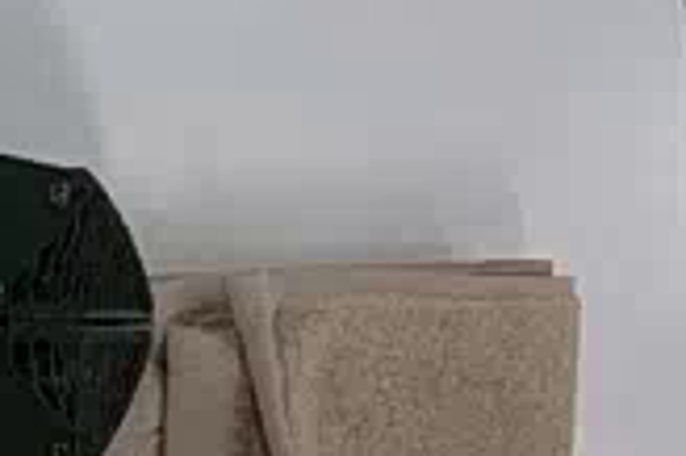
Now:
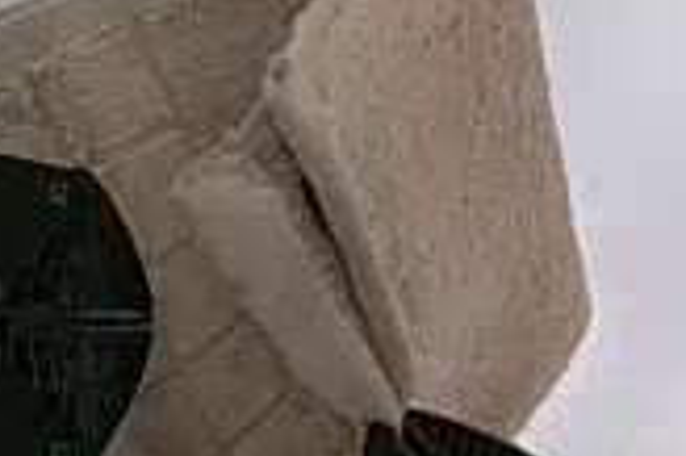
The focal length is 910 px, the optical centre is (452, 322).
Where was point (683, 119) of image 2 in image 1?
[649, 409]
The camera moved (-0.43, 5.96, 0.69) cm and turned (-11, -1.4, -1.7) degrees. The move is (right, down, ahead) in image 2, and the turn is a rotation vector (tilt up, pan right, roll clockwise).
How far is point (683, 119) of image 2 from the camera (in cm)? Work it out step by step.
In image 1: (649, 409)
Lens distortion: small
Corrected for the turn = (649, 409) rotated by (11, 1.4, 1.7) degrees = (672, 240)
Parallax in y = 240 - 119 = 121 px
Pixels from centre = 240 - 322 = -82 px
Depth = (focal length * move down - pixels from centre * move ahead) / parallax = (910 * 5.96 - (-82) * 0.69) / 121 = (5423.6 - (-56.58)) / 121 = 5480.18 / 121 = 45.3 cm
